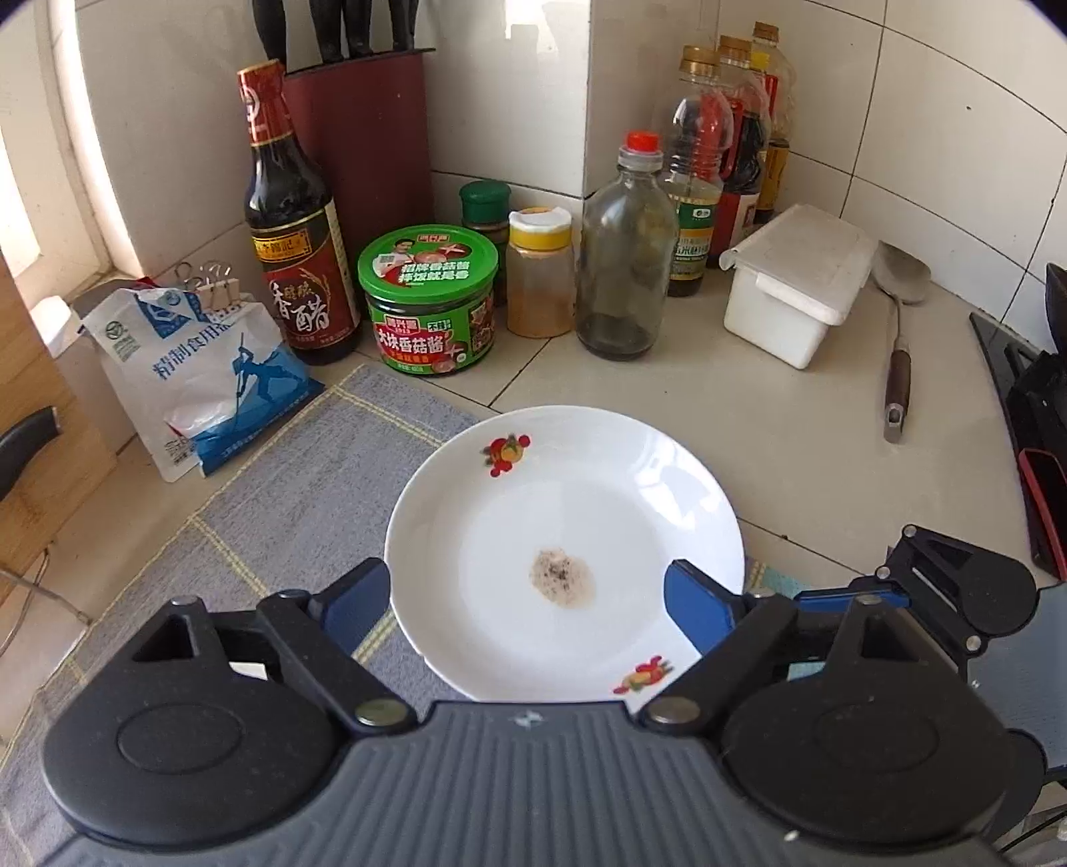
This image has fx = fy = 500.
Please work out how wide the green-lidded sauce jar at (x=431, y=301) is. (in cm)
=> 9.1 centimetres
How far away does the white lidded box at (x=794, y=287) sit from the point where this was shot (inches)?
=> 13.0 inches
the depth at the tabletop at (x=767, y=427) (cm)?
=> 33.7 centimetres
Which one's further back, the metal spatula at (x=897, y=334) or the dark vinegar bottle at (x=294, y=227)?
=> The metal spatula
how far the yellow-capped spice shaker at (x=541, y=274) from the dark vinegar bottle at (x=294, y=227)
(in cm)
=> 18.4 centimetres
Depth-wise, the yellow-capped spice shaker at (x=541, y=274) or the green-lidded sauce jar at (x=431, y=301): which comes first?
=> The green-lidded sauce jar
